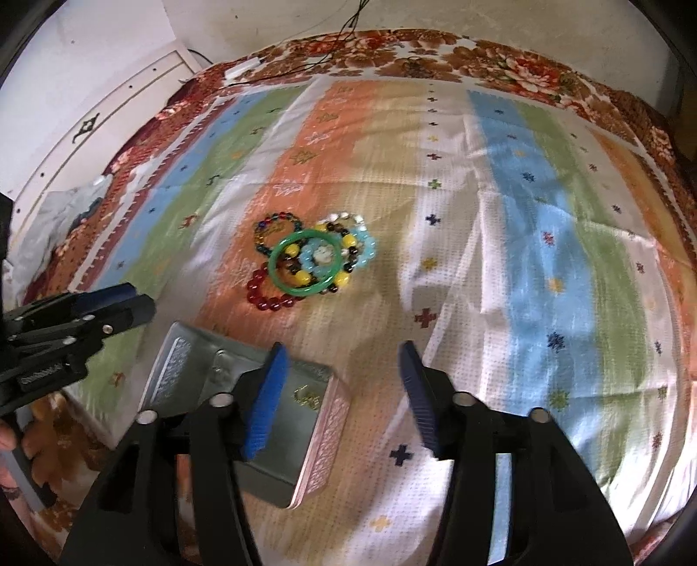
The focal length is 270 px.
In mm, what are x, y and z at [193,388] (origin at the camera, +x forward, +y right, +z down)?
(203, -141, 94)

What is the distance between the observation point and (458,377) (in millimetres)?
186

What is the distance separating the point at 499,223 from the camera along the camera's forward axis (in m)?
0.256

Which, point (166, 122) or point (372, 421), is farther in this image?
point (166, 122)

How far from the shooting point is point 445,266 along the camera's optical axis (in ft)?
0.804

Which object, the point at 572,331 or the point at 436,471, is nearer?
the point at 436,471

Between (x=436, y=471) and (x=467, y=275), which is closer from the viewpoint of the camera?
(x=436, y=471)

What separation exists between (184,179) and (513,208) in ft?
1.723

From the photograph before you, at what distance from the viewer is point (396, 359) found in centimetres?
20.9

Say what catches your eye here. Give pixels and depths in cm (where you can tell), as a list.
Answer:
- white cabinet [109,126]
- open metal tin [270,440]
- multicoloured bead bracelet [276,228]
- green bangle [304,265]
- striped cloth [544,261]: 22.8 cm
- red bead bracelet [263,301]

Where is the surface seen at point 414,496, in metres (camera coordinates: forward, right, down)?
(0.147, 0.049, 0.154)

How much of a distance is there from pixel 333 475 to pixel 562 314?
254 millimetres

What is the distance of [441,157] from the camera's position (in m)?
0.323

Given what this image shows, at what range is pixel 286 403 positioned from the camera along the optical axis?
20.1 centimetres

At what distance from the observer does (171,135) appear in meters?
0.553

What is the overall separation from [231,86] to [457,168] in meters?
0.819

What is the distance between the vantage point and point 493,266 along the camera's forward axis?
236mm

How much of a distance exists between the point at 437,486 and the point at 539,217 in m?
0.300
